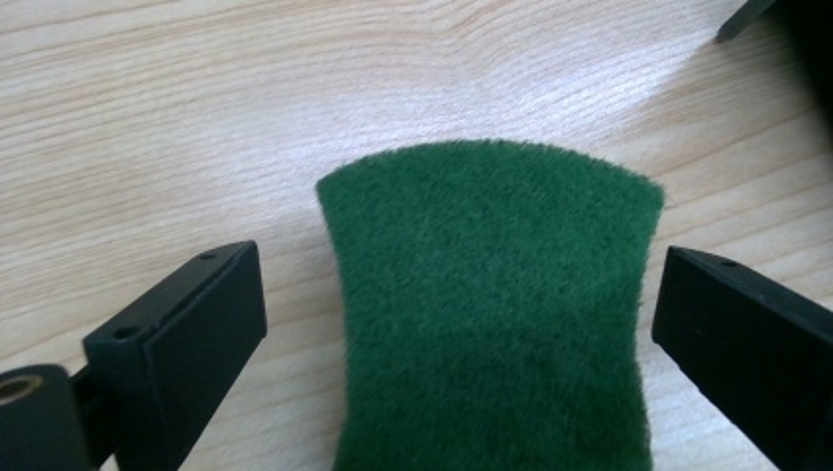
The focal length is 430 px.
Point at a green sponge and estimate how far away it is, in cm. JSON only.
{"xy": [490, 232], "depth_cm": 8.9}
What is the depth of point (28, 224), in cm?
12.1
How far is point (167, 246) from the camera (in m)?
0.119
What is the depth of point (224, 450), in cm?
11.2
